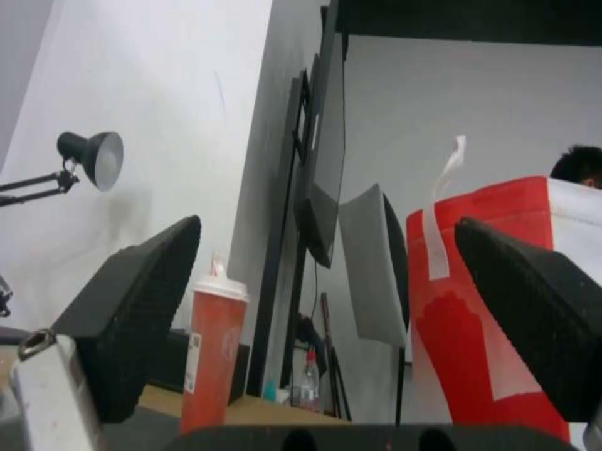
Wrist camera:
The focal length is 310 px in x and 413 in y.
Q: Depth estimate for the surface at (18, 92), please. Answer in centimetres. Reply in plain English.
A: The camera sees the surface at (18, 92) at a depth of 96.2 cm.
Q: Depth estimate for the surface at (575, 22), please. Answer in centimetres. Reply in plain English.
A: The camera sees the surface at (575, 22) at a depth of 266.6 cm.
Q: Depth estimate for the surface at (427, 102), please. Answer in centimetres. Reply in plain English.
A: The camera sees the surface at (427, 102) at a depth of 287.9 cm.
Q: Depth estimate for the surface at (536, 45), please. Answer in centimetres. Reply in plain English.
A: The camera sees the surface at (536, 45) at a depth of 279.7 cm.
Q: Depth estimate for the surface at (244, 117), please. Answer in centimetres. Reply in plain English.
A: The camera sees the surface at (244, 117) at a depth of 84.1 cm.
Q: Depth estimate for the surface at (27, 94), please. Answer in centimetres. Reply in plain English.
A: The camera sees the surface at (27, 94) at a depth of 98.3 cm.
